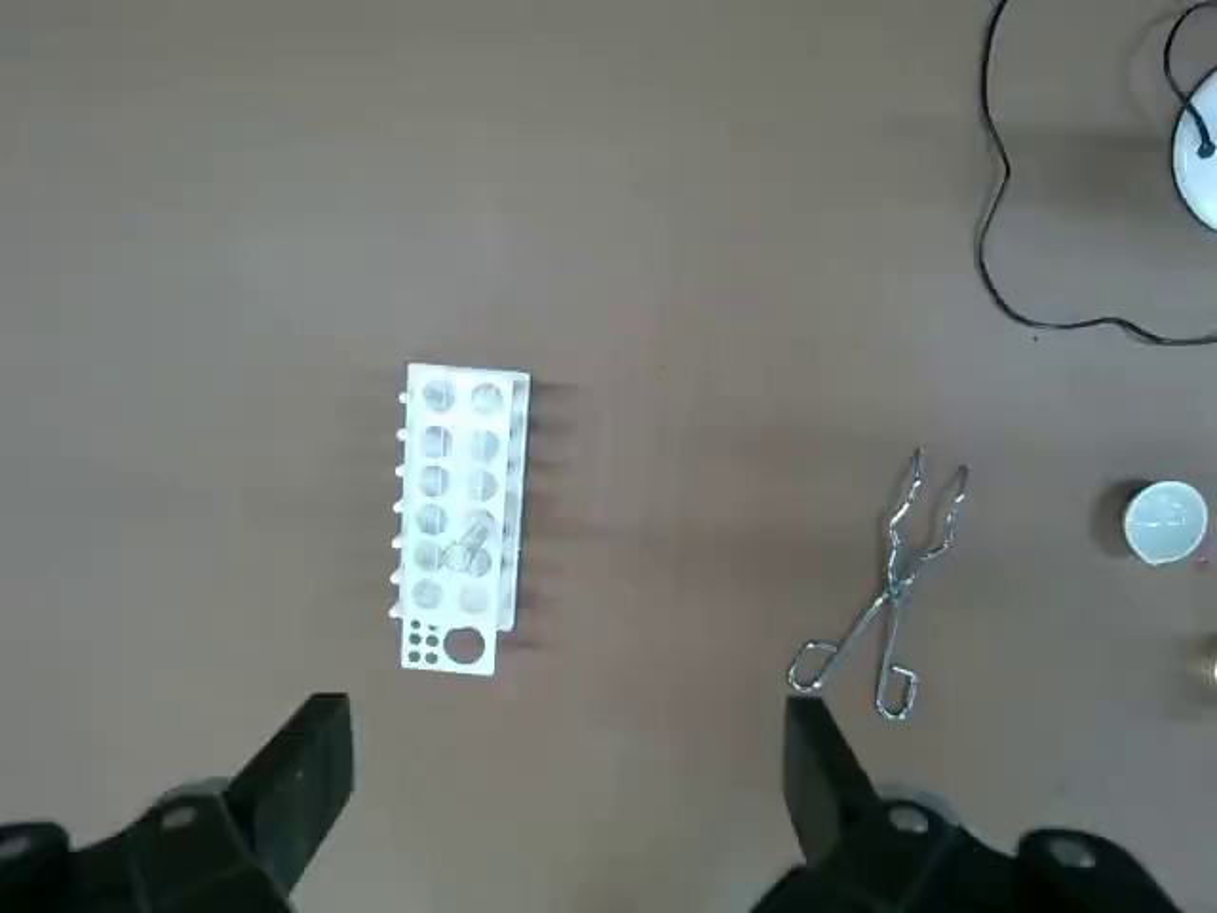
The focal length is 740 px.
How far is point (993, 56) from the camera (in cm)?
55.9
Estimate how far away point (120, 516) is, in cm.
63.3
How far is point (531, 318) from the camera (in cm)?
59.9
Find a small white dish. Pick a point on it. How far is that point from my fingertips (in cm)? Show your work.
Where the fingertips would meet: at (572, 706), depth: about 15.6 cm
Small white dish: at (1168, 512), depth: about 59.1 cm
Forward = object depth - fingertip depth = 59.1 - 15.6 = 43.5 cm
Right of the fingertips: about 45.8 cm
Down from the fingertips: about -1.4 cm
Total distance = sqrt(forward^2 + right^2 + down^2) = sqrt(43.5^2 + 45.8^2 + (-1.4)^2) = 63.2 cm
